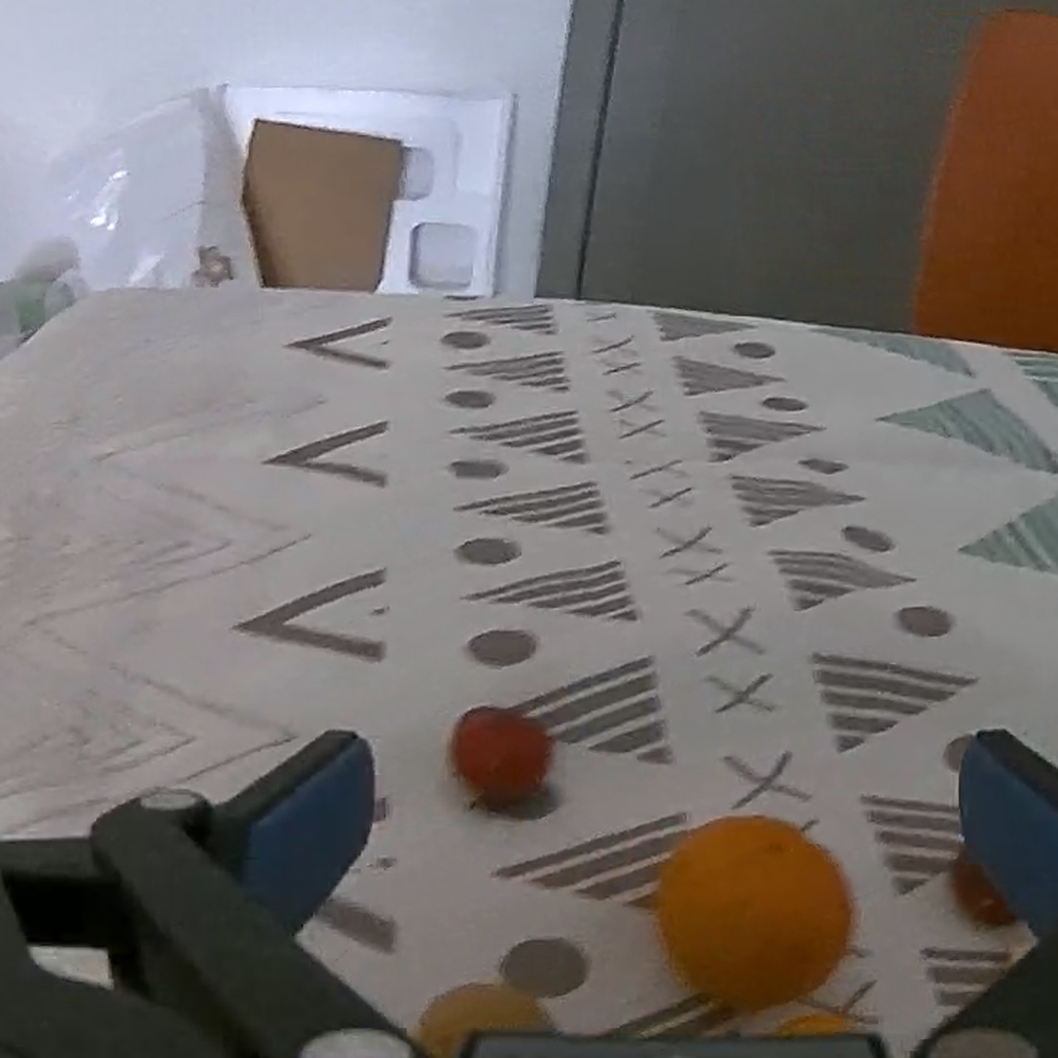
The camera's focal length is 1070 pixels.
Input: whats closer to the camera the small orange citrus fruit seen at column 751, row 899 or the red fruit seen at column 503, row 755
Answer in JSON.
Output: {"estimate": "small orange citrus fruit"}
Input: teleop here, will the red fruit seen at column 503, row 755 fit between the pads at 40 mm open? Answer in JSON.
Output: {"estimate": true}
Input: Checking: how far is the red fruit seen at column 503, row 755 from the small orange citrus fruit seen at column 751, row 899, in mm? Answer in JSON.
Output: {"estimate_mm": 69}
